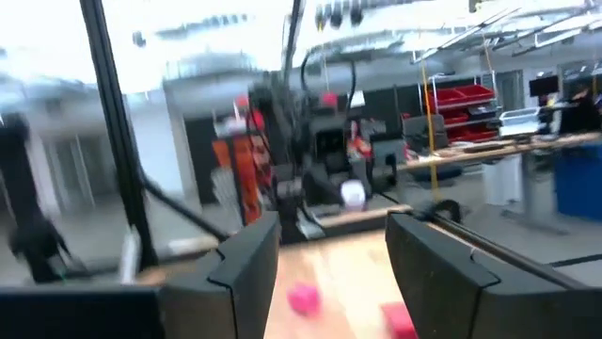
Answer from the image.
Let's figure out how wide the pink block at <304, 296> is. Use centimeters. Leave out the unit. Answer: 4.9
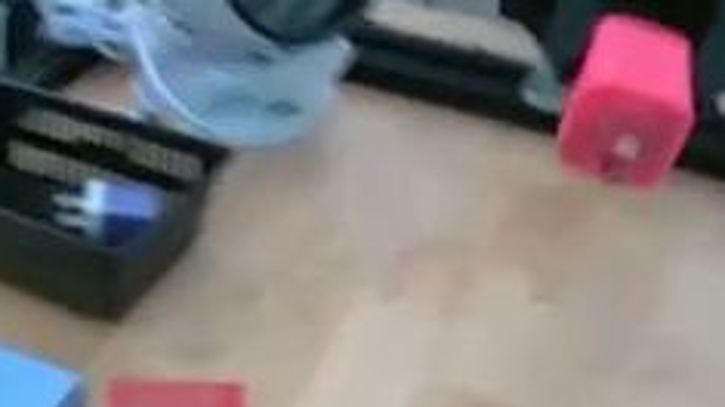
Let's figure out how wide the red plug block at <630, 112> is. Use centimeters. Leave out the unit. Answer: 3.5
